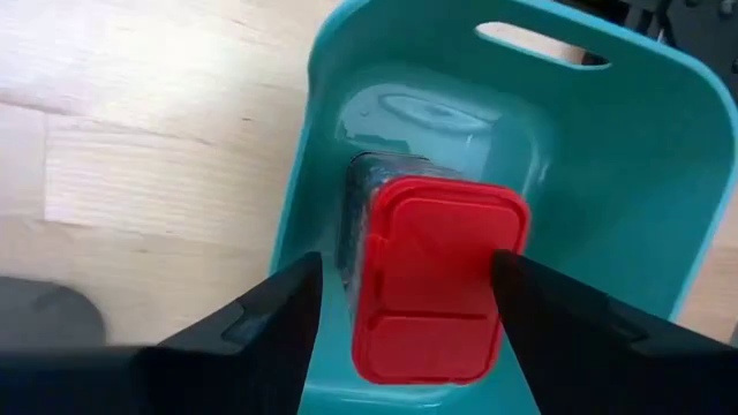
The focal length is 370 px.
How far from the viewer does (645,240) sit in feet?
0.48

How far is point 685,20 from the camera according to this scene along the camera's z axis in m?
0.18

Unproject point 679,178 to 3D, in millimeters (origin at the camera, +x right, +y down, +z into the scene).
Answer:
(118, -12, 139)

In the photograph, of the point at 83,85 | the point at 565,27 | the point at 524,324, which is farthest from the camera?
the point at 83,85

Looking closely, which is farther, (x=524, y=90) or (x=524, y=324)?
(x=524, y=90)

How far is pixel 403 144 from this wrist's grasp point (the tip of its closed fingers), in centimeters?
9.0

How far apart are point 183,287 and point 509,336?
0.16 meters

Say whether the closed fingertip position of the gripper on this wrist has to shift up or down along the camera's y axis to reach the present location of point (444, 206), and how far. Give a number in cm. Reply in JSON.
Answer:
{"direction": "up", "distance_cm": 1.9}

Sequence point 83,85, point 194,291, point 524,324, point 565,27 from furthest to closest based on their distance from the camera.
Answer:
1. point 194,291
2. point 83,85
3. point 565,27
4. point 524,324

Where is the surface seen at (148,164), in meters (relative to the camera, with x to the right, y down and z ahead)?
(-0.100, -0.020, 0.169)

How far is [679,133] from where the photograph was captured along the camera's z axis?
13.6 centimetres

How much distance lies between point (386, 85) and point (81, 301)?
178mm

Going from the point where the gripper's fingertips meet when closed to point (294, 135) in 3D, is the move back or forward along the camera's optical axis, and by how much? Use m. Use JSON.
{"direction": "forward", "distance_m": 0.071}

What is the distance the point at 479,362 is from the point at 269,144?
12.9cm

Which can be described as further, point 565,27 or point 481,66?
point 481,66

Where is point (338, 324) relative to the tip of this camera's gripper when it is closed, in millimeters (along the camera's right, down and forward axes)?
(-26, 44, 92)

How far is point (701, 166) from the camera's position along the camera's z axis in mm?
131

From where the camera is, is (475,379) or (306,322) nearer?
(306,322)

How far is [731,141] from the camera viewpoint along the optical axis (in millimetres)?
120

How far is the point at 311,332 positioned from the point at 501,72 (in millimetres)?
136

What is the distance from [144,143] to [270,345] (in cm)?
14.0

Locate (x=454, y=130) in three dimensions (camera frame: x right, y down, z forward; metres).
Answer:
(0.044, -0.039, 0.186)

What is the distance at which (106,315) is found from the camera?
0.18 meters

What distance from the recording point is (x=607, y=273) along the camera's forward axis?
159mm

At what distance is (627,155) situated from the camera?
0.16 m

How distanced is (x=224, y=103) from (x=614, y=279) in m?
0.19

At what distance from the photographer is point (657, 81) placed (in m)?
0.13
